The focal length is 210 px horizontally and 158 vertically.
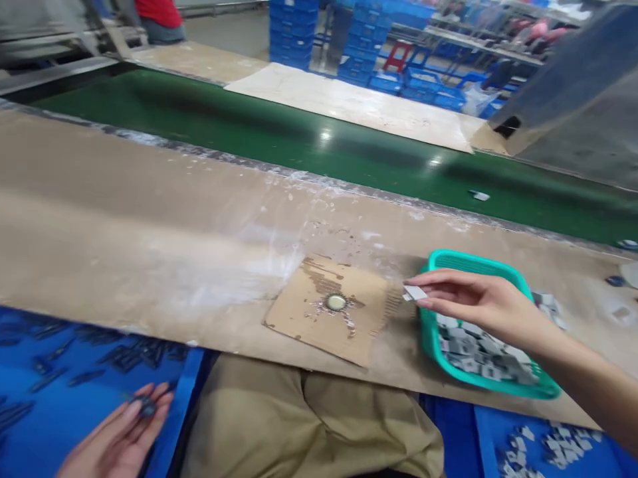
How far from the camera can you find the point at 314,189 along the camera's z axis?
0.434 meters

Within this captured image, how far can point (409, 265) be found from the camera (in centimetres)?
37.3

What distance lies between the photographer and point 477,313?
0.200 metres

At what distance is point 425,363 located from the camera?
0.921 feet

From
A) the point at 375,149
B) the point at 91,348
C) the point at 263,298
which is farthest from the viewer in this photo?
the point at 375,149

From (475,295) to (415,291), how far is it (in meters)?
0.059

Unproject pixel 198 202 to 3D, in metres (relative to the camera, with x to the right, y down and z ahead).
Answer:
(-0.204, -0.082, 0.352)

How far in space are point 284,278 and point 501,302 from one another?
0.802ft

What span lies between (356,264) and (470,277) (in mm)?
160

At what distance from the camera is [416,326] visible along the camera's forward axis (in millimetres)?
303

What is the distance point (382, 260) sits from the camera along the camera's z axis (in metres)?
0.366

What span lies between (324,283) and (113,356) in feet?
1.418

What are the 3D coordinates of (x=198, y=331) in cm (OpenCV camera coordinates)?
(-14.5, 14.8, 25.0)

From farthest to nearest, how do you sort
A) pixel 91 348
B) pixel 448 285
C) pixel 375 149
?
pixel 375 149 > pixel 91 348 > pixel 448 285

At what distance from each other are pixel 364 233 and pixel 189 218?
0.979 feet

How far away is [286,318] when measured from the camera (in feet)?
0.903

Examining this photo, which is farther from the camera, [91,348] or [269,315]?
[91,348]

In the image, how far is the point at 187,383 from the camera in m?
0.297

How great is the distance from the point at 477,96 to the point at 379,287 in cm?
368.8

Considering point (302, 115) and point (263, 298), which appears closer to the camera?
point (263, 298)

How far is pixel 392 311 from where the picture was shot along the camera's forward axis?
0.307 metres

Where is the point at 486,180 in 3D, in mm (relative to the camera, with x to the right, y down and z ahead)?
(457, -212, 591)

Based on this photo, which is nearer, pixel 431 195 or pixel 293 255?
pixel 293 255
